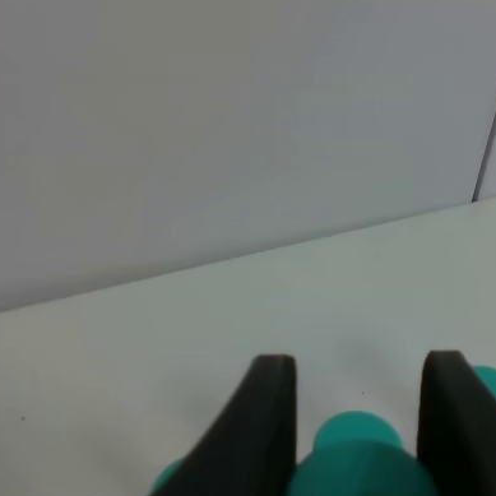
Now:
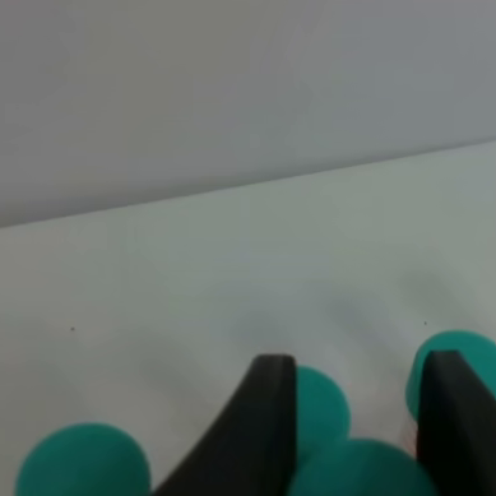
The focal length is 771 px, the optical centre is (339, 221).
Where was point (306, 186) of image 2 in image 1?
[251, 264]
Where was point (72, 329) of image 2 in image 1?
[22, 418]
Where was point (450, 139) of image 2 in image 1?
[387, 212]
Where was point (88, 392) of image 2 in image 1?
[37, 479]
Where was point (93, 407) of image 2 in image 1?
[42, 493]
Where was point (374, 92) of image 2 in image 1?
[310, 173]
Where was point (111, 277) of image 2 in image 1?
[61, 364]
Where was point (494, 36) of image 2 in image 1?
[419, 117]
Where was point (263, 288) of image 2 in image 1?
[208, 367]
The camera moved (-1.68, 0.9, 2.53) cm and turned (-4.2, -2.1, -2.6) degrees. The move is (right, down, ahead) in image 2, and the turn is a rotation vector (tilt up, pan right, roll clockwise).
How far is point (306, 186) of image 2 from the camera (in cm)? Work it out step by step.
Same point in image 1: (251, 264)
Lens distortion: small
With the camera's turn undone = (251, 264) rotated by (4.2, 2.1, 2.6) degrees = (279, 204)
Parallax in x = 279 - 306 = -27 px
Pixels from centre = 279 - 339 = -60 px
Depth = (focal length × move right - pixels from centre × move ahead) / parallax = (771 × (-1.68) - (-60) × 2.53) / (-27) = (-1295.28 - (-151.8)) / (-27) = -1143.48 / (-27) = 42.4 cm
